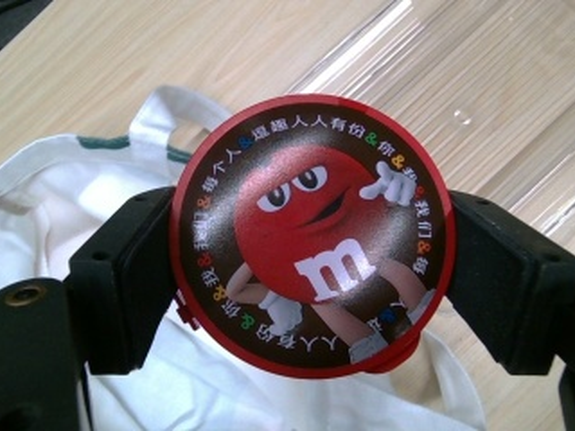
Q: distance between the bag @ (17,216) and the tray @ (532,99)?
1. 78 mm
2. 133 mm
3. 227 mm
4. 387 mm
4
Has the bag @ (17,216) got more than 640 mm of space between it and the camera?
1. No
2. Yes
1
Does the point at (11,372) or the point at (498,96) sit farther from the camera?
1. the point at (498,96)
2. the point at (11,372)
1
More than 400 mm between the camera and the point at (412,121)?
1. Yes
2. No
2
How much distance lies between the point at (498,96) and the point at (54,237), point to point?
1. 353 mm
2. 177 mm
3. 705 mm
1
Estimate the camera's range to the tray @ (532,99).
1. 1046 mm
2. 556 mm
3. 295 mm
3
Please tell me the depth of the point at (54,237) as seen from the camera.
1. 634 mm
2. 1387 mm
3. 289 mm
3
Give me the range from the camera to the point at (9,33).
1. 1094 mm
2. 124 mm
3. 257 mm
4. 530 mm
1
